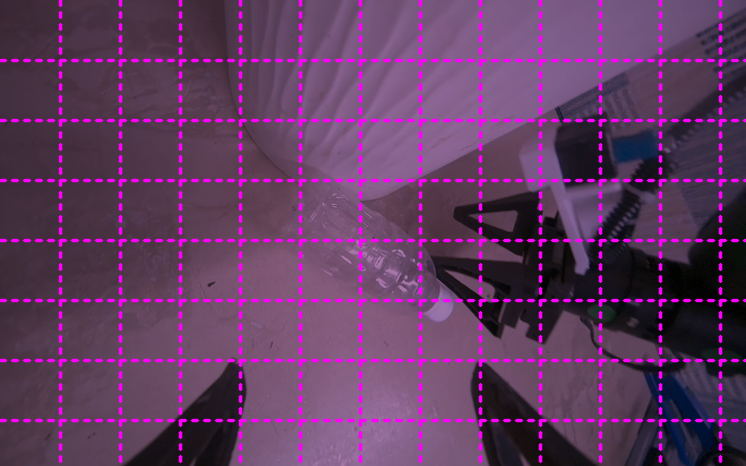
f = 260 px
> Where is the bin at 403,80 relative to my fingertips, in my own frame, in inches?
0.8 inches to the right, 3.5 inches up, 2.5 inches forward
